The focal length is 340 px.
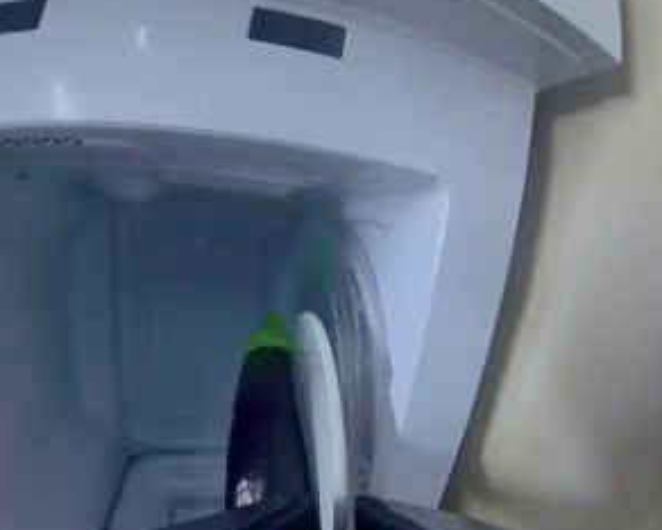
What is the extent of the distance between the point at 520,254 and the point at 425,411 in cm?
8.2

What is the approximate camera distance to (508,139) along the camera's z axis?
0.12 meters

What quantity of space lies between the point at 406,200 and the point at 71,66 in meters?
0.12

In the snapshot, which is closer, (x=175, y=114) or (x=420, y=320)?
(x=175, y=114)

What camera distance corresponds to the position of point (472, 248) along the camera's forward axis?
12.1cm

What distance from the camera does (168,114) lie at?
8.6cm

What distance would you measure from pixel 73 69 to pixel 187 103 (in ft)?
0.11

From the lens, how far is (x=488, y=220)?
0.12 m

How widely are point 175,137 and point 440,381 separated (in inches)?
4.99

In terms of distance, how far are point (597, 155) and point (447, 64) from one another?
66 mm

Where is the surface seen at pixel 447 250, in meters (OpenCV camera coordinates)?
(0.041, -0.006, 0.120)

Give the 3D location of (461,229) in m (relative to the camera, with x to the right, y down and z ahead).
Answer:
(0.046, -0.013, 0.119)

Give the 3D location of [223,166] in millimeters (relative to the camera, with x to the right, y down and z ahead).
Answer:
(-42, -39, 133)

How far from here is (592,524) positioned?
8.2 centimetres

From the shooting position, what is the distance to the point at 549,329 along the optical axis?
0.12 metres

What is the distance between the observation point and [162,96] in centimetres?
8.5

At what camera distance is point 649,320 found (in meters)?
0.09

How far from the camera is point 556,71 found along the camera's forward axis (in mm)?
104

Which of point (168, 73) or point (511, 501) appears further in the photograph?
point (511, 501)

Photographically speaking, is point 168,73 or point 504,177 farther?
point 504,177

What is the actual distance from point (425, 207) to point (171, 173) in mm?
111
